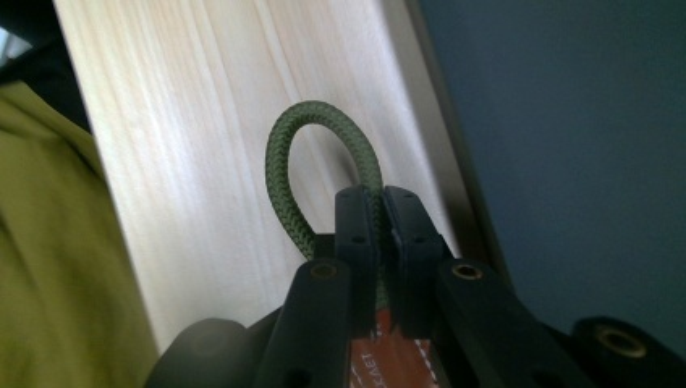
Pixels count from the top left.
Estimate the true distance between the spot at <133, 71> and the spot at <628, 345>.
approximately 6.8 inches
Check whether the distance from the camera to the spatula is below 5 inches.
no spatula visible
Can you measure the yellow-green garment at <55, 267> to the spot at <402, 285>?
approximately 7.5 inches
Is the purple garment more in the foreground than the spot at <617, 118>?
can't see any purple garment
